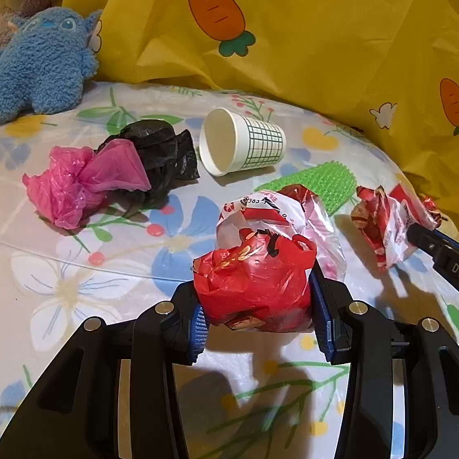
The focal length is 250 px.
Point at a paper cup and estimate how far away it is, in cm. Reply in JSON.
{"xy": [234, 142], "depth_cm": 22.4}
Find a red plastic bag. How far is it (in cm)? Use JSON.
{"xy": [254, 284], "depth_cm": 8.6}
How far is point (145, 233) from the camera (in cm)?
17.5
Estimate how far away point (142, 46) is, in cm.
27.7
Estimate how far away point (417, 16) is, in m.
0.277
